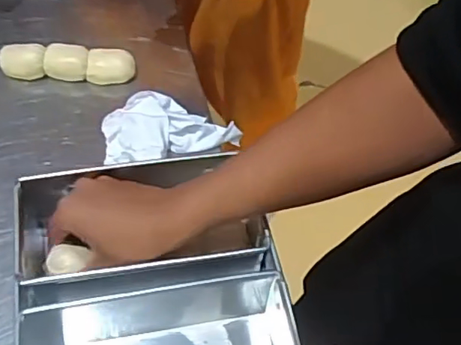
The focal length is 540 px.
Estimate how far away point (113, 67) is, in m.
0.633
